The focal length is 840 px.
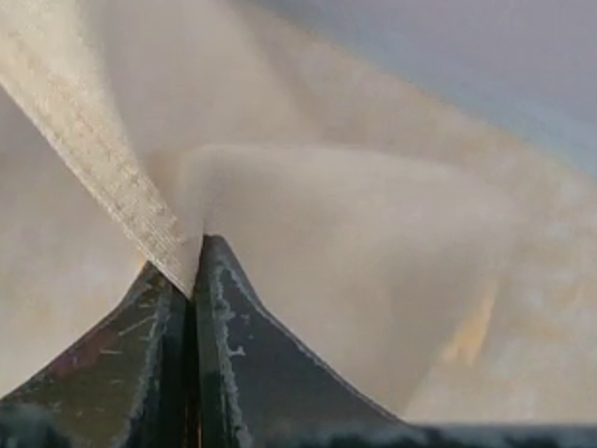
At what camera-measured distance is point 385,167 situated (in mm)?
583

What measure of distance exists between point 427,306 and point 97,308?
21.5 centimetres

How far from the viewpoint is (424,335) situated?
542 mm

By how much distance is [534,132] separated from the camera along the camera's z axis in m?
0.622

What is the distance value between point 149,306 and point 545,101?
558 mm

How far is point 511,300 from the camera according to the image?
560mm

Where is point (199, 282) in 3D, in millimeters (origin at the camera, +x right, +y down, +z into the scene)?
(-14, 8, 119)

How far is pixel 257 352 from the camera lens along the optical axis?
3.73 inches

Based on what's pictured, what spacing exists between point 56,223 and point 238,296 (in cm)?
49.7

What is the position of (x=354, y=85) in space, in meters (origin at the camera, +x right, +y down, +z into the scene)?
(0.042, -0.107, 0.641)

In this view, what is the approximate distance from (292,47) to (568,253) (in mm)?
256

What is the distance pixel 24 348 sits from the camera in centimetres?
54.1

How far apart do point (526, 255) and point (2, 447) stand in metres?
0.565

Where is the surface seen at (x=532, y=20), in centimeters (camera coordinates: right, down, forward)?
(15.7, -13.8, 57.0)

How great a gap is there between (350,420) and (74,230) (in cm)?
53.0

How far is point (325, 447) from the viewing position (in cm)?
3.5

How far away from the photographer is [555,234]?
582mm

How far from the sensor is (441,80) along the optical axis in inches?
25.37
